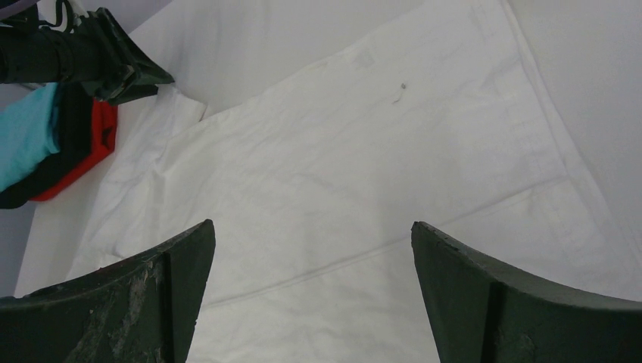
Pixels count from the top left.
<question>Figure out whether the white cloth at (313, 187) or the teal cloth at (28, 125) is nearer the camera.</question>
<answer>white cloth</answer>
